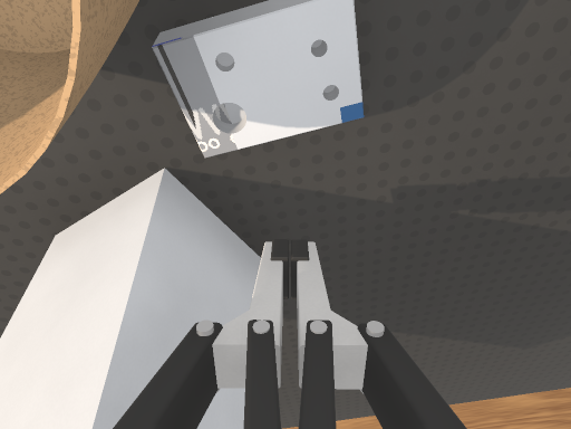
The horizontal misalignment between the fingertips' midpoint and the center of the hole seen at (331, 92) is 6 centimetres.
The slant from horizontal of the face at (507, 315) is 0°.
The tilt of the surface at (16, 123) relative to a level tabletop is 88°.
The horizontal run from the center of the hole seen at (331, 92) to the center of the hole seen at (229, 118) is 4 centimetres.
